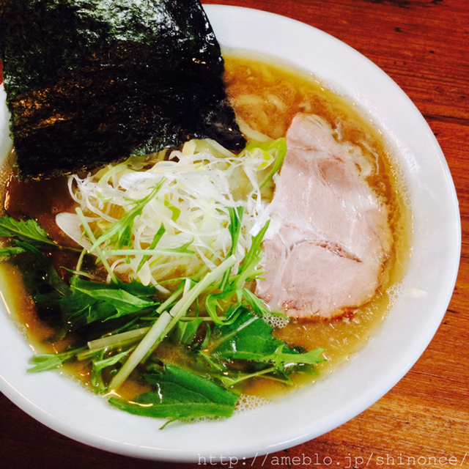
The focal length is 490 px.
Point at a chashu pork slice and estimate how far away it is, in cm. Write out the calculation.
Position in the image: (322, 227)
Opposite edges: (321, 316), (324, 120)
Size in pixels = sqrt((324 - 321)^2 + (316 - 120)^2) = 196 px
Real size: about 8.9 cm
Depth = focal length * real size / size in pixels = 490 * 8.9 / 196 = 22.2 cm
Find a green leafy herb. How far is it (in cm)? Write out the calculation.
Position in the image: (179, 396)
Opposite edges: (111, 398), (238, 396)
Size in pixels = sqrt((238 - 111)^2 + (398 - 396)^2) = 127 px
Real size: about 4.9 cm
Depth = focal length * real size / size in pixels = 490 * 4.9 / 127 = 18.9 cm
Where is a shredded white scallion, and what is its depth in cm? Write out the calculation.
Position in the image: (170, 209)
Opposite edges: (64, 231), (259, 191)
Size in pixels = sqrt((259 - 64)^2 + (231 - 191)^2) = 199 px
Real size: about 8.5 cm
Depth = focal length * real size / size in pixels = 490 * 8.5 / 199 = 20.9 cm
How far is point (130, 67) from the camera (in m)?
0.215
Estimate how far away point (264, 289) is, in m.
0.215
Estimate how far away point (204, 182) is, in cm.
20.7
